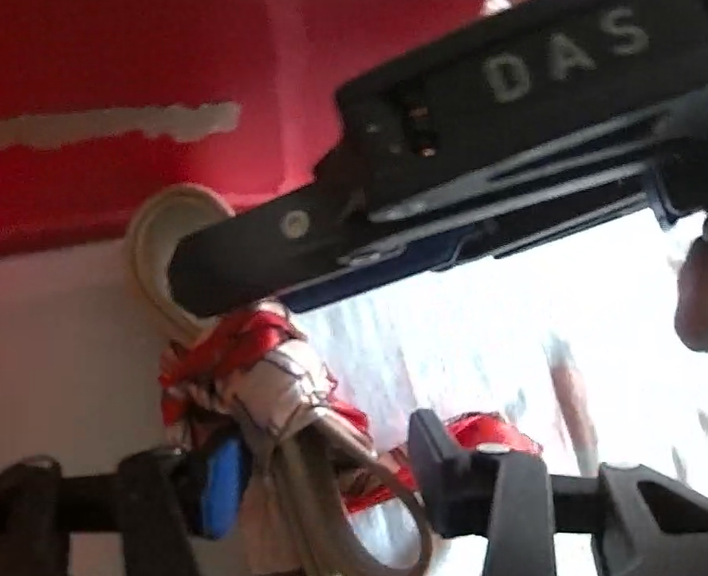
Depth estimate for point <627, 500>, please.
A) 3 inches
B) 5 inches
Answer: A
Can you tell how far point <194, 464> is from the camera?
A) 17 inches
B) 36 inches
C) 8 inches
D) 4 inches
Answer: D
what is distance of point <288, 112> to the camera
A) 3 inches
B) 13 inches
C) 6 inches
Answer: C
